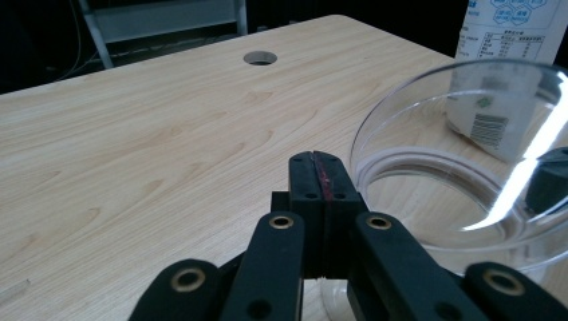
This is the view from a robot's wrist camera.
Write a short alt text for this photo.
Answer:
A black robot gripper reaches over a light wood-grain table beside a clear round container.
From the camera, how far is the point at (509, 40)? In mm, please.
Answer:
231
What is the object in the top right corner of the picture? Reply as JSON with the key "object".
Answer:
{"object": "white container with blue printing and a barcode"}
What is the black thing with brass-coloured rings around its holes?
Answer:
It is a robot gripper with its jaws closed.
